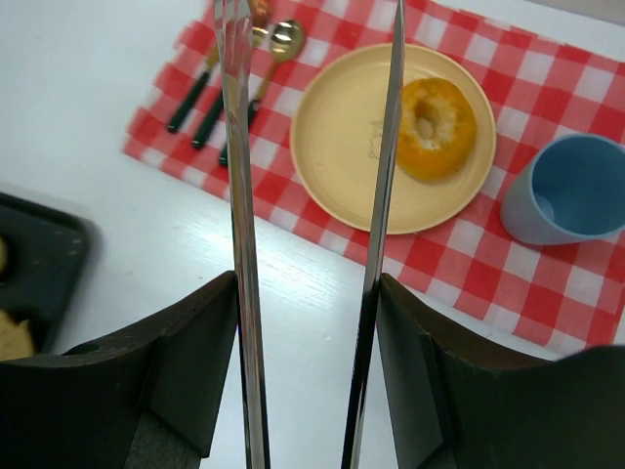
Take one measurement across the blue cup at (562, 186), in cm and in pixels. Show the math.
True size ~ 7.9 cm
Opposite edges: (562, 137), (562, 244)
Size in pixels = 244 - 137 = 107 px
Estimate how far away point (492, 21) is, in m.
0.40
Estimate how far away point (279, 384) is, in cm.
37.2
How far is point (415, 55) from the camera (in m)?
0.39
